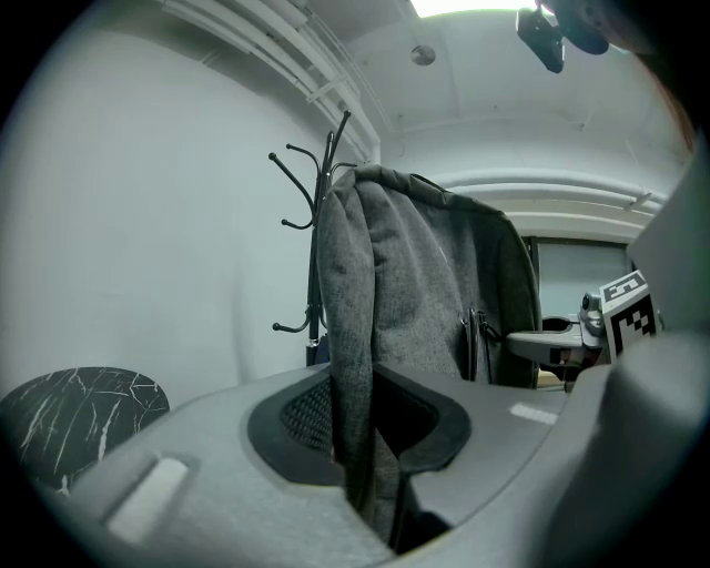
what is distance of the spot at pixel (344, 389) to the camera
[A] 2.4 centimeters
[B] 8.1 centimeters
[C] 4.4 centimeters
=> [B] 8.1 centimeters
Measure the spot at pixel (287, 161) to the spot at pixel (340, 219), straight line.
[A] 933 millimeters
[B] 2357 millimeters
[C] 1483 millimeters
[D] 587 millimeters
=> [C] 1483 millimeters
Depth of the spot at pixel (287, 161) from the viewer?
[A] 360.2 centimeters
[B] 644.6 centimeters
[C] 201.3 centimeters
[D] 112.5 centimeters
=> [D] 112.5 centimeters
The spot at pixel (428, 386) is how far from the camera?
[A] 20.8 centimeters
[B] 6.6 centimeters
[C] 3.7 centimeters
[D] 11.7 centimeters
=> [B] 6.6 centimeters
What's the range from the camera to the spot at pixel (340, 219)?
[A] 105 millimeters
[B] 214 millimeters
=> [A] 105 millimeters
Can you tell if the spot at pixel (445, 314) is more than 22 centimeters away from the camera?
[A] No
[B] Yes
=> [A] No
